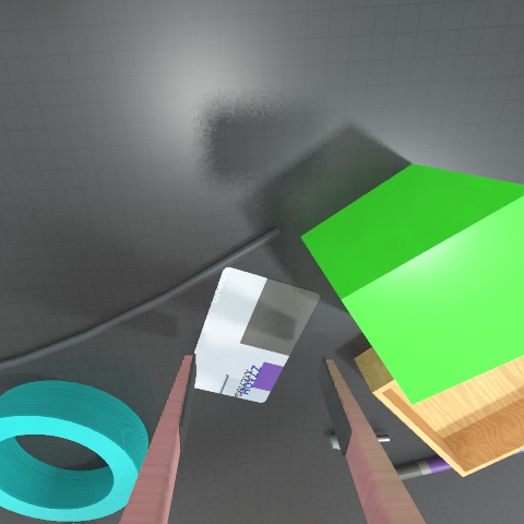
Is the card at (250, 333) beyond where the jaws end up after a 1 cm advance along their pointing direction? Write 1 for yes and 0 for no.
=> 1
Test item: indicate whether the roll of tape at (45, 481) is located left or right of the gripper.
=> Left
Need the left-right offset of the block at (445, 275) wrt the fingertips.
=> 5.1 cm right
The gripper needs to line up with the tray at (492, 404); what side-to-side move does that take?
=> 15.5 cm right
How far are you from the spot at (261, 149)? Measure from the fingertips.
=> ~10.3 cm
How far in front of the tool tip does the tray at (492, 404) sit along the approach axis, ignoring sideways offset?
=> ~2.4 cm
